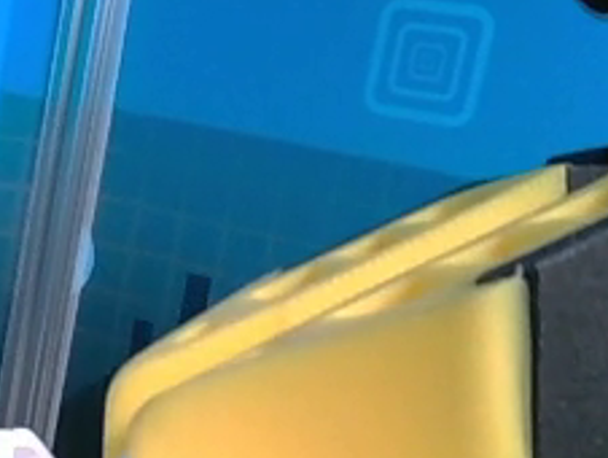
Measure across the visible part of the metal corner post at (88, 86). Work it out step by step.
Physical span ≈ 4.8 cm
Edges: (50, 80), (113, 91)
Span in pixels = √((113 - 50)² + (91 - 80)²) = 64 px
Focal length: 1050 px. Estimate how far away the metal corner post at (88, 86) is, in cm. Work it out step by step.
Distance = focal length × physical span / span in pixels = 1050 × 4.8 / 64 = 78.8 cm
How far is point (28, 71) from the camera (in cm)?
77.0
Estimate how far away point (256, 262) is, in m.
0.753
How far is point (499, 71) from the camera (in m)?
0.658
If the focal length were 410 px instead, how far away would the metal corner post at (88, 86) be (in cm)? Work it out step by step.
Distance = focal length × physical span / span in pixels = 410 × 4.8 / 64 = 30.8 cm
